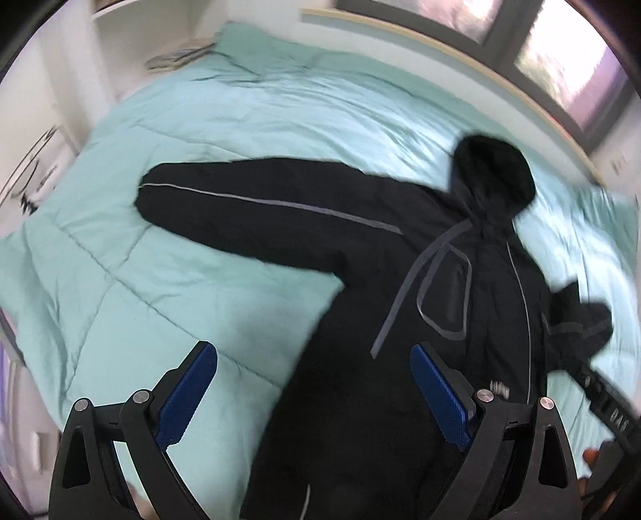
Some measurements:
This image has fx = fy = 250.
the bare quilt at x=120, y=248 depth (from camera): 32.6 cm
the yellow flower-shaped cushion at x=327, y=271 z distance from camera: can't see any yellow flower-shaped cushion
